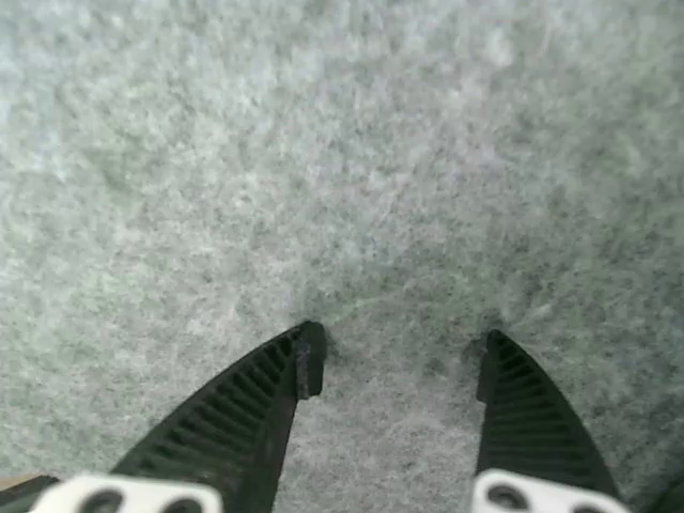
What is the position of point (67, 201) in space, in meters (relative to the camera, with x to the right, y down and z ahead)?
(-0.076, -0.015, 0.129)

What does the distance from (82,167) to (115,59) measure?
0.030m

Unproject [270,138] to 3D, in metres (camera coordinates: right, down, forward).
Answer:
(-0.020, -0.029, 0.118)

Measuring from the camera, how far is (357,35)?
107 millimetres

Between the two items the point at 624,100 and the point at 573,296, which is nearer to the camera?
the point at 624,100

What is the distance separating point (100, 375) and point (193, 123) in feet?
0.293

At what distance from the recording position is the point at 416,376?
0.147 meters

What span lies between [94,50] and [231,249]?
0.057 meters

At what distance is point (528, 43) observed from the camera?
104 mm

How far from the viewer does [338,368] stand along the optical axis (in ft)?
0.485

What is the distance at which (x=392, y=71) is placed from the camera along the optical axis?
10.9 centimetres

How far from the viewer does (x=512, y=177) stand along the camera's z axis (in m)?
0.118

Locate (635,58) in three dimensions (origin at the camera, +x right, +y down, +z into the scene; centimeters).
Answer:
(6.1, -4.3, 10.4)

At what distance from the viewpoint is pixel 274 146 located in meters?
0.119

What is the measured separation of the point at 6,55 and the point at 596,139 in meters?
0.141

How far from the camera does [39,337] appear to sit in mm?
149

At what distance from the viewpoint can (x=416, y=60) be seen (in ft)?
0.353

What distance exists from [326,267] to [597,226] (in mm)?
71

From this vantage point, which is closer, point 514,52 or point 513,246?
point 514,52
